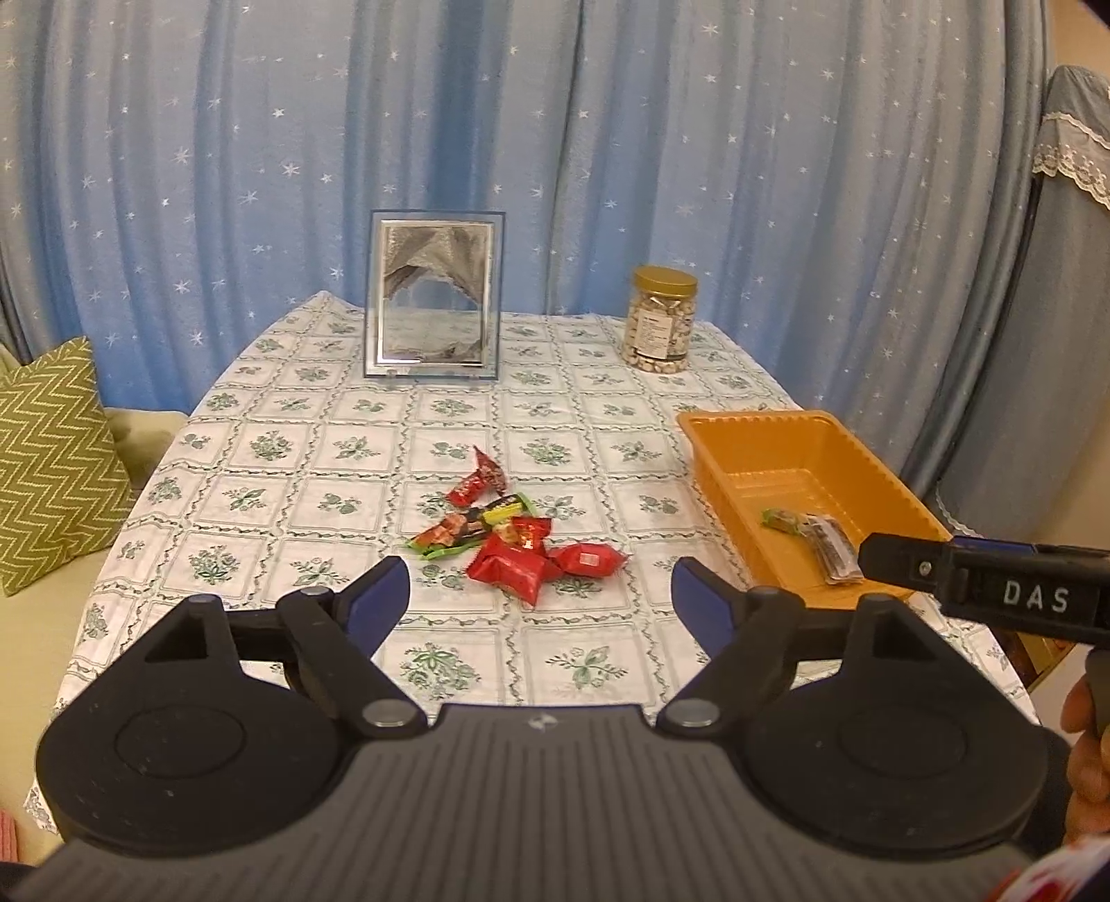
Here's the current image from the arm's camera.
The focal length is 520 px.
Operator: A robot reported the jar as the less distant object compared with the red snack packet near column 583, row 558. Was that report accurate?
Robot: no
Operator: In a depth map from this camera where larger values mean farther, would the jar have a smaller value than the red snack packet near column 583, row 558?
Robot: no
